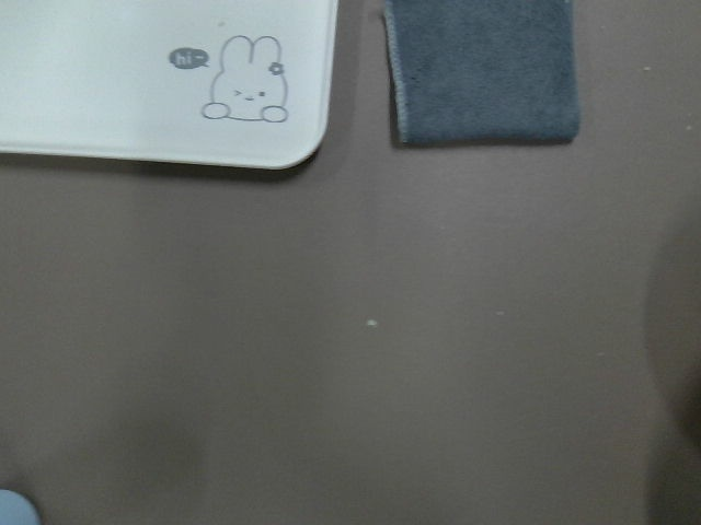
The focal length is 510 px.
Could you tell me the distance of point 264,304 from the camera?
338mm

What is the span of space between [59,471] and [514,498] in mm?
293

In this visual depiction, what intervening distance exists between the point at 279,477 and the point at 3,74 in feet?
1.123

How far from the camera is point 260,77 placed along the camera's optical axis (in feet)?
1.166

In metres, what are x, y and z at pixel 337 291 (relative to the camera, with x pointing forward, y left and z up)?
(0.338, 0.009, -0.020)

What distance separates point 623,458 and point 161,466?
11.65 inches

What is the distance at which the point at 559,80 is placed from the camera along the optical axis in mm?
342

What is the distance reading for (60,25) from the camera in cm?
36.5

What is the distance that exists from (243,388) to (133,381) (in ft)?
0.242

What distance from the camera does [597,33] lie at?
0.355 meters

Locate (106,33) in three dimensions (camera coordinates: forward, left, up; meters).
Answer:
(0.363, 0.176, 0.164)

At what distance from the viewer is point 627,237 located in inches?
13.27

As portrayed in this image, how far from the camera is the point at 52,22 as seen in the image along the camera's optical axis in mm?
365

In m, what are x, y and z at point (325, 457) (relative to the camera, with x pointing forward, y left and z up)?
(0.325, 0.017, -0.127)

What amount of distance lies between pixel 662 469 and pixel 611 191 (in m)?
0.182

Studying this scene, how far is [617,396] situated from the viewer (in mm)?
326

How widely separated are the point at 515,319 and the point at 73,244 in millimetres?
302

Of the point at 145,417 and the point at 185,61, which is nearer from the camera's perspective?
the point at 145,417

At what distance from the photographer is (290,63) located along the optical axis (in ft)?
1.167

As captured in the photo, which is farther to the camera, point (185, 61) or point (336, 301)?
point (185, 61)
